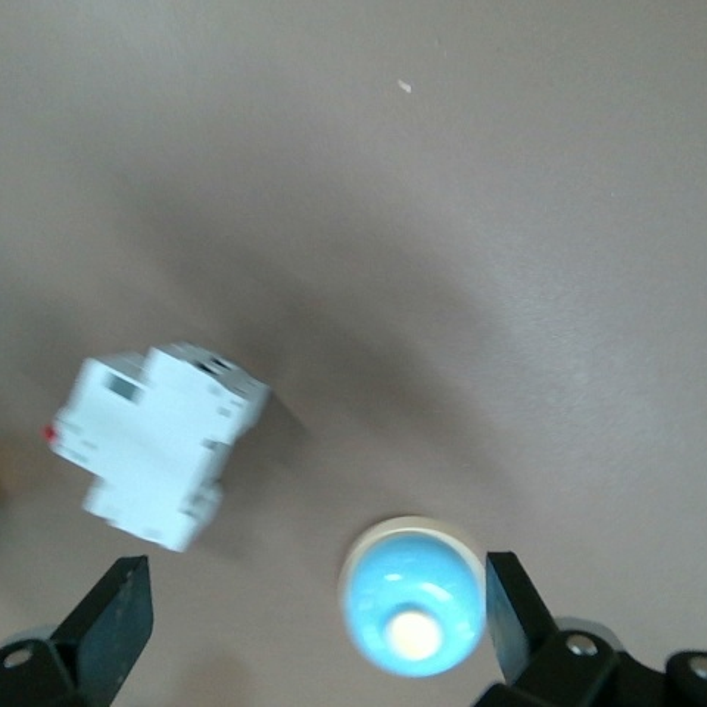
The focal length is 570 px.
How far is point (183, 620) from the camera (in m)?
0.276
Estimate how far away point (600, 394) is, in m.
0.242
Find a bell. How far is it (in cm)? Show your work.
Position in the image: (411, 597)
Opposite edges: (412, 516), (412, 676)
Apparent span = 676 - 516 = 160 px
Actual span ~ 6.4 cm
Depth = focal length * actual span / apparent span = 570 * 6.4 / 160 = 22.8 cm
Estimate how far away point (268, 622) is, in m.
0.271
